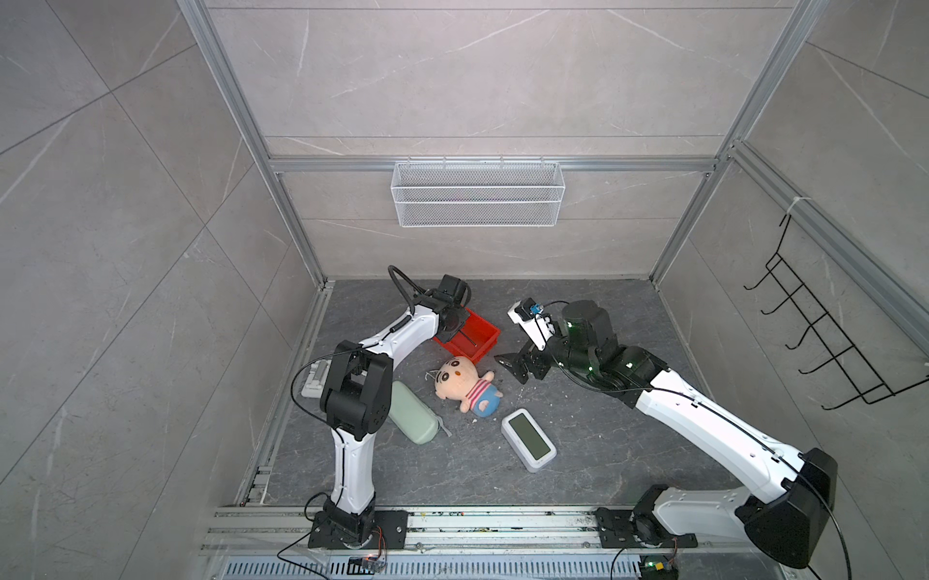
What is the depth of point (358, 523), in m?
0.65
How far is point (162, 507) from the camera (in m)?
0.65
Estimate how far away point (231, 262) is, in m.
0.82
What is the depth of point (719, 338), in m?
0.99
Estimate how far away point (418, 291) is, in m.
0.89
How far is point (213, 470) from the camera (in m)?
0.77
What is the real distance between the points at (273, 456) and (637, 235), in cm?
121.8
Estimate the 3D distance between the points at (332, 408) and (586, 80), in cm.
86.2
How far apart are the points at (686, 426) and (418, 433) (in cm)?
59.5
